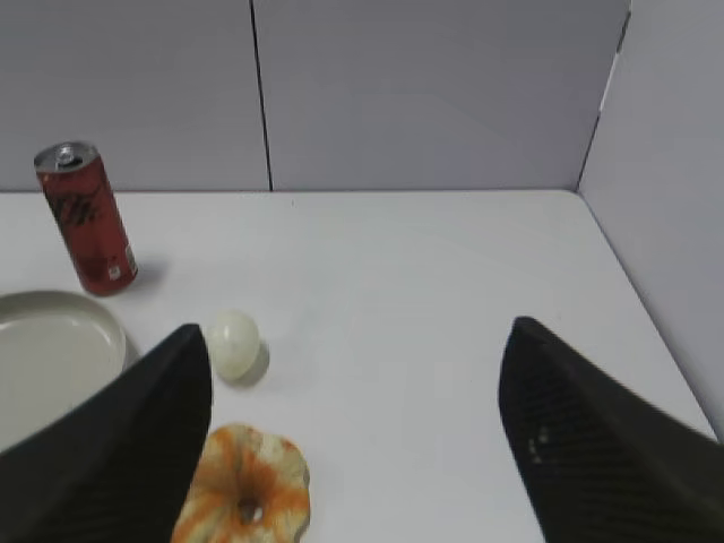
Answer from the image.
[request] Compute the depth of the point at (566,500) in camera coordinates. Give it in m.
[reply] 0.092 m
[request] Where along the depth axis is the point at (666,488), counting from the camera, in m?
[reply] 0.064 m
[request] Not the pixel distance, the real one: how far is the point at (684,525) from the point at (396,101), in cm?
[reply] 63.2 cm
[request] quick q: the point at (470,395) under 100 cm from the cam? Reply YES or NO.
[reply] YES
